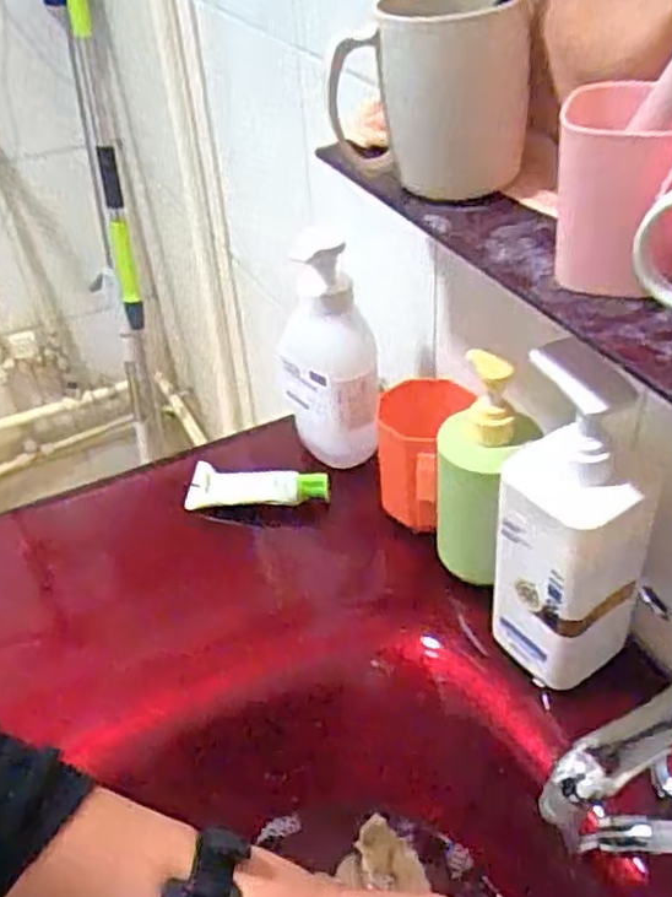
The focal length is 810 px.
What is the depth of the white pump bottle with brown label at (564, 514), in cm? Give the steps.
Endpoints: (603, 356), (537, 685)
Actual size ~ 21.4 cm
Apparent size = sqrt((603 - 537)**2 + (685 - 356)**2) = 336 px
Depth = focal length * actual size / apparent size = 810 * 21.4 / 336 = 51.6 cm
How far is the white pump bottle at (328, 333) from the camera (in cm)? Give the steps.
Endpoints: (318, 227), (336, 468)
Actual size ~ 21.1 cm
Apparent size = sqrt((336 - 318)**2 + (468 - 227)**2) = 242 px
Depth = focal length * actual size / apparent size = 810 * 21.1 / 242 = 70.6 cm
